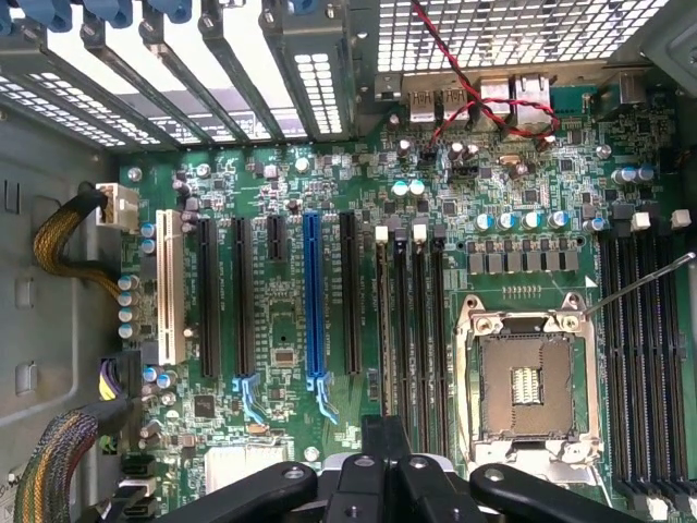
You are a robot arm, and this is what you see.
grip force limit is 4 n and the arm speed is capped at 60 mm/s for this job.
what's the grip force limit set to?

4 n

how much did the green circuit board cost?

i can't tell its price from the photo.

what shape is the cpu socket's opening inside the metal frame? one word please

square

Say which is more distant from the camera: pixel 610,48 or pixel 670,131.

Pixel 670,131.

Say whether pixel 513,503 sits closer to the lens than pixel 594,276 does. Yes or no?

Yes.

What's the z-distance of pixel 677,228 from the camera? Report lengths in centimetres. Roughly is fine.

22 cm.

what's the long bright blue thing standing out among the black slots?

it's an expansion card slot.

